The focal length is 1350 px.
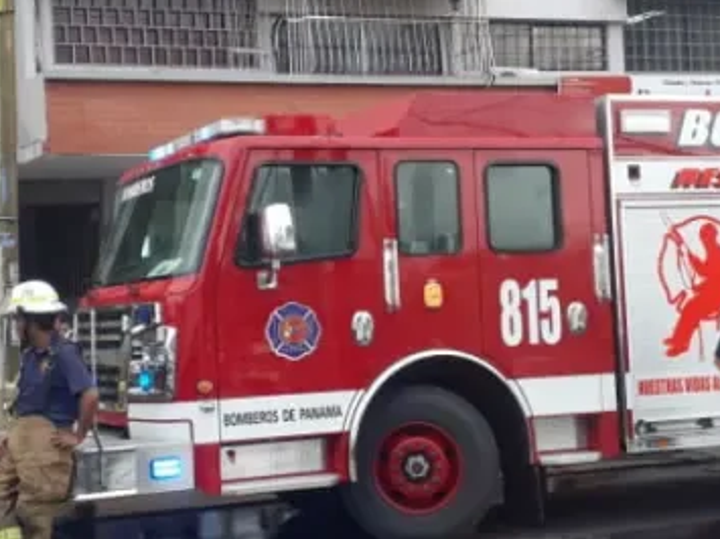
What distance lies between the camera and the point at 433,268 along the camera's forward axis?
7.86 meters

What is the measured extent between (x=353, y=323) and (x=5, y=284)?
9.88 ft

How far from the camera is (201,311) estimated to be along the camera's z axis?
7.18 meters

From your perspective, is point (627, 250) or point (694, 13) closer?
point (627, 250)

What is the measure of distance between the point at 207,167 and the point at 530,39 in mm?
10018

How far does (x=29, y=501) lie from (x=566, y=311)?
3392 millimetres

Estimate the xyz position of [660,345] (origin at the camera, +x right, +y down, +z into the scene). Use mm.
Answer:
(1815, 462, 8468)

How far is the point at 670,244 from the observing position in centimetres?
854

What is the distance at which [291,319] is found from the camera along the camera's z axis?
24.4 feet

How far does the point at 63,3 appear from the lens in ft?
45.9

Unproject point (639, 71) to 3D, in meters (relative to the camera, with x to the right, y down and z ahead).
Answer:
(3.47, -2.47, 17.30)

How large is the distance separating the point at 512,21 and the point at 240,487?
10.5m

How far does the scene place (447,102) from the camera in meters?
8.22

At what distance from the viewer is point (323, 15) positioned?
50.3 ft

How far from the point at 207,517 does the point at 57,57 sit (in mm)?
6544

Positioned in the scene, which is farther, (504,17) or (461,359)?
(504,17)

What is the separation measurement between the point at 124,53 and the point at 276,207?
7643 millimetres

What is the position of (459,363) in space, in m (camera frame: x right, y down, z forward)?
(0.57, 0.54, 7.91)

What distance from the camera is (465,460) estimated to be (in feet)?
26.0

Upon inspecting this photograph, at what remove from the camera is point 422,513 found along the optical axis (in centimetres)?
789
